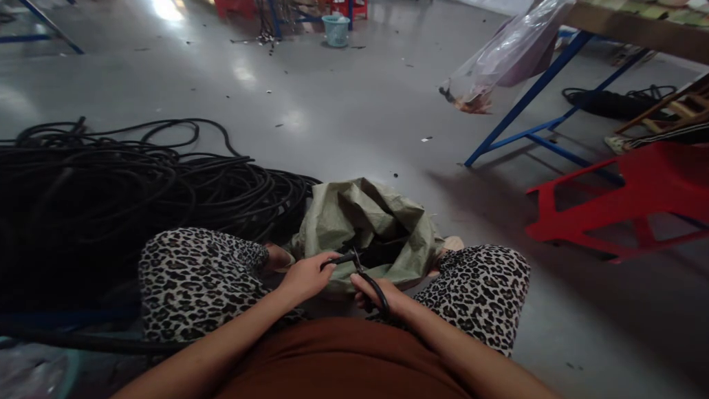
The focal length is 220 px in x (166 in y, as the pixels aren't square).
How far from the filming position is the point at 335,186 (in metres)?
0.75

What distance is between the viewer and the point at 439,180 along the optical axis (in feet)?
3.60

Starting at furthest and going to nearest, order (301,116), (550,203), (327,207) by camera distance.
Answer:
1. (301,116)
2. (550,203)
3. (327,207)

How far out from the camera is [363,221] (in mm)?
765

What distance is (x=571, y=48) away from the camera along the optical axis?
56.5 cm

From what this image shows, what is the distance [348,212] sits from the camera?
0.80 metres

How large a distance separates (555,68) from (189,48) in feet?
8.68

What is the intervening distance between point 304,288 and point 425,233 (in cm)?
39.4

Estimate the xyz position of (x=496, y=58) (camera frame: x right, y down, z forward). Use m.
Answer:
(0.406, -0.539, 0.570)

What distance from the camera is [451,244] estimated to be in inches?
33.06

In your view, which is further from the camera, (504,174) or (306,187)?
(504,174)

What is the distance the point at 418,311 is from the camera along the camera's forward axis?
336mm

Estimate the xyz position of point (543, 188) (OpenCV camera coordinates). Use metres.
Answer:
(0.897, -0.071, 0.962)

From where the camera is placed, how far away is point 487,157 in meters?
1.16

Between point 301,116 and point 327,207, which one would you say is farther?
point 301,116

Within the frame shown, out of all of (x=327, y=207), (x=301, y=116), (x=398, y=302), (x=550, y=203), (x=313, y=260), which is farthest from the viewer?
(x=301, y=116)

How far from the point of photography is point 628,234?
81.9 cm

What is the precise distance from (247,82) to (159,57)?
752 mm

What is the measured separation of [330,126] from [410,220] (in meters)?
1.04

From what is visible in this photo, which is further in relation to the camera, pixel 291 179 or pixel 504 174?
pixel 504 174

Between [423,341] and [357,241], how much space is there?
493 millimetres

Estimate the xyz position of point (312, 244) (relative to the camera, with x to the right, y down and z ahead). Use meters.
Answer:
(-0.108, 0.155, 0.587)

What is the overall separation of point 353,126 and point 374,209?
94.1 cm
